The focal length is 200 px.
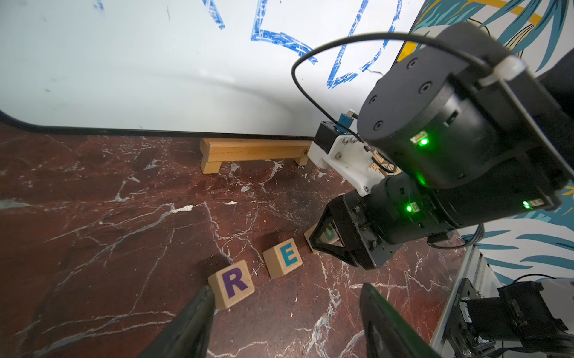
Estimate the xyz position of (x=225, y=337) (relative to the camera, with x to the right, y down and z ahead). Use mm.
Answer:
(-55, 136, 183)

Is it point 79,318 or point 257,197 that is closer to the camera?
point 79,318

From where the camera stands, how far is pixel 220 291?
0.564ft

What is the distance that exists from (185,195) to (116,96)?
0.105 meters

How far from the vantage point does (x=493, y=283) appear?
564 mm

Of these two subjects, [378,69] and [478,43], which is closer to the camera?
[478,43]

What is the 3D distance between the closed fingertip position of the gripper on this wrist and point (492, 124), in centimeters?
12.8

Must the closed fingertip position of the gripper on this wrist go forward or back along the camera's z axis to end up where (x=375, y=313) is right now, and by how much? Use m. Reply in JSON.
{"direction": "back", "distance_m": 0.017}

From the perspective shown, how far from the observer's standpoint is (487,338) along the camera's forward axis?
0.357 metres

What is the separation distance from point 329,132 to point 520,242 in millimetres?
720

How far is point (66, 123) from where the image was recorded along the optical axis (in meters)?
0.143

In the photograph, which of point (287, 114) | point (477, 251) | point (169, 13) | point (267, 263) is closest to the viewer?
point (169, 13)

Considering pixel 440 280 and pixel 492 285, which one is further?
pixel 492 285

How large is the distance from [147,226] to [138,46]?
14.1 cm

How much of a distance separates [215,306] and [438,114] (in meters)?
0.216

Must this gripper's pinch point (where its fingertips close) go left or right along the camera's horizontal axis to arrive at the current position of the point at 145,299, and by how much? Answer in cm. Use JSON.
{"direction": "left", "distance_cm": 11.7}

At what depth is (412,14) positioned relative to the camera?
284 mm

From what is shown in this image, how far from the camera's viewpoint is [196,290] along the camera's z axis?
187 mm

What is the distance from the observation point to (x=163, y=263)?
183 millimetres

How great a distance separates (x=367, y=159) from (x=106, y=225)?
250 millimetres

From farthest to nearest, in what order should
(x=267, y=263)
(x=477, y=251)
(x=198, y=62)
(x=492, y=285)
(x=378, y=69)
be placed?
(x=477, y=251), (x=492, y=285), (x=378, y=69), (x=267, y=263), (x=198, y=62)

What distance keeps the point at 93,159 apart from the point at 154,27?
5.15 inches

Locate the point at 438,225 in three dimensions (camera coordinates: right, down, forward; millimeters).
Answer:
(117, 34, 154)

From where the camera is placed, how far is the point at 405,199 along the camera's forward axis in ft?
0.543

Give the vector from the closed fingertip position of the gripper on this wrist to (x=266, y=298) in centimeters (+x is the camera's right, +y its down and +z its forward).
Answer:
(-2.2, 7.2, 12.2)

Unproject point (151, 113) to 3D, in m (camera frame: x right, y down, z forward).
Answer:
(-0.114, -0.051, 0.170)

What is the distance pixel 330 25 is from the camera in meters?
0.221
